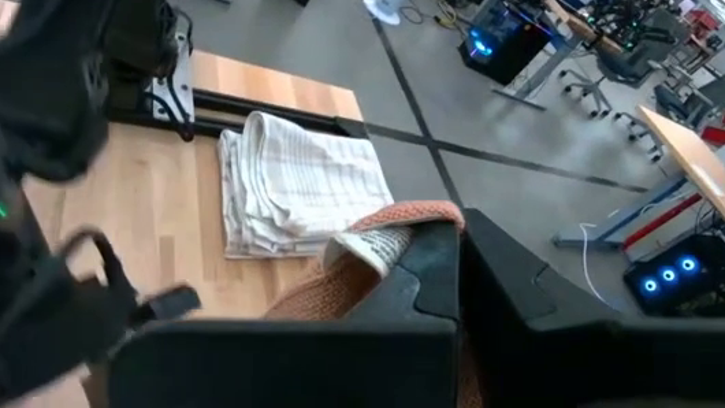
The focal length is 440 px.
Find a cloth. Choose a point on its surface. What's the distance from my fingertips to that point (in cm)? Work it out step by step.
Where the fingertips would meet: pixel (459, 237), depth ~ 10.9 cm
Cloth: pixel (301, 175), depth ~ 60.8 cm
Forward = object depth - fingertip depth = 60.8 - 10.9 = 49.9 cm
Right of the fingertips ~ -16.8 cm
Down from the fingertips ~ 0.0 cm
Distance = sqrt(forward**2 + right**2 + down**2) = sqrt(49.9**2 + (-16.8)**2 + 0.0**2) = 52.7 cm
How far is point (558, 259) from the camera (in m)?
2.428
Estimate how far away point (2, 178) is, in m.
0.212
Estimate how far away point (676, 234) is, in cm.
286.7
